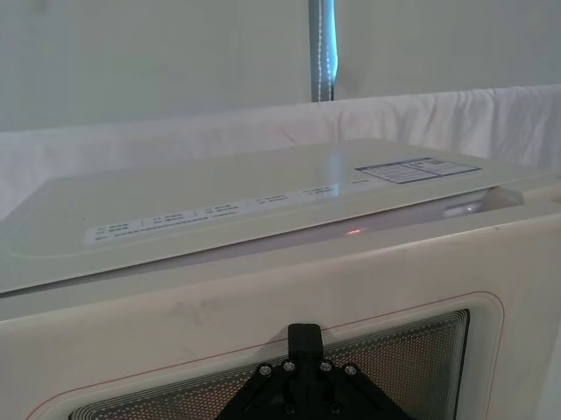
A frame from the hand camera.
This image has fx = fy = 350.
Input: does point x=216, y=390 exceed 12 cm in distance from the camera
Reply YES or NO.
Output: YES.
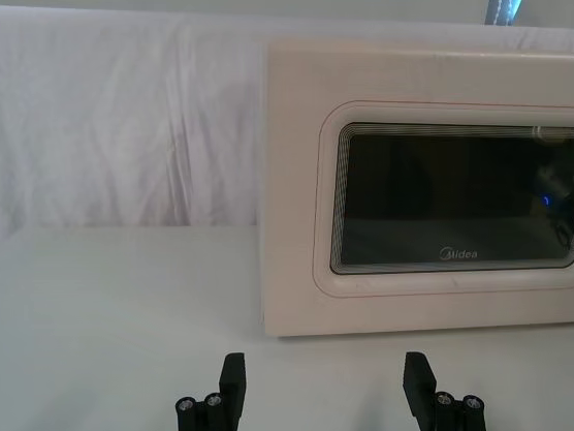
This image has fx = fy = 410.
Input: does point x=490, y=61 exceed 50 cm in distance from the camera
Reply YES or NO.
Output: NO.
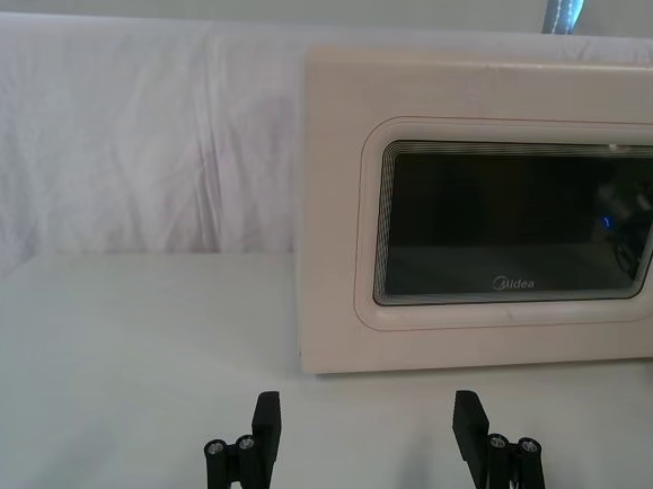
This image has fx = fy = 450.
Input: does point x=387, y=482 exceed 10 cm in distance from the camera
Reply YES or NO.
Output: YES.
